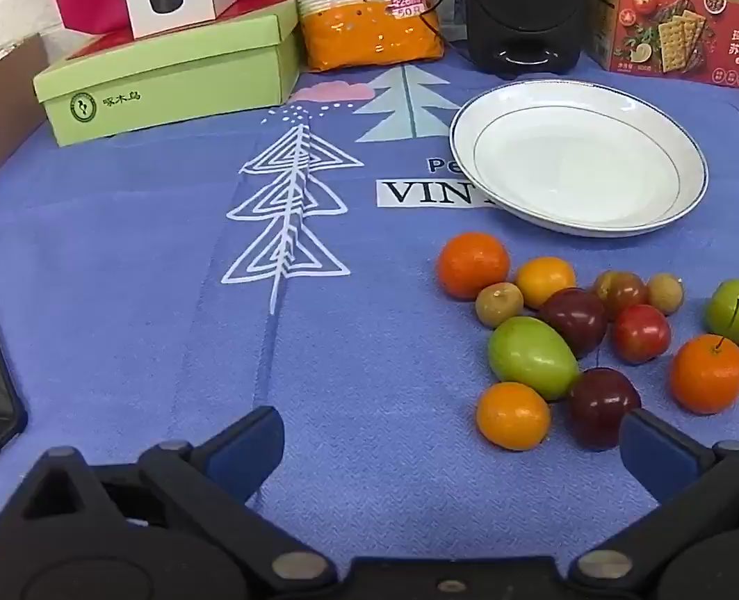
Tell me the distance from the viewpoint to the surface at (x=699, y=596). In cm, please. About 4.5 cm from the camera.
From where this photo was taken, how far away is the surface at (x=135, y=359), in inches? It's 11.0 in away.
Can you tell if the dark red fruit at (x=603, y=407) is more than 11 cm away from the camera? Yes
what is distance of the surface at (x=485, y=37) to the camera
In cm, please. 45.9 cm.
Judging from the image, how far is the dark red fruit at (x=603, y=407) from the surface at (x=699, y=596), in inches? Straight line: 6.7 in.
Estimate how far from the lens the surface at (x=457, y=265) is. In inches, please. Maybe 10.9 in.
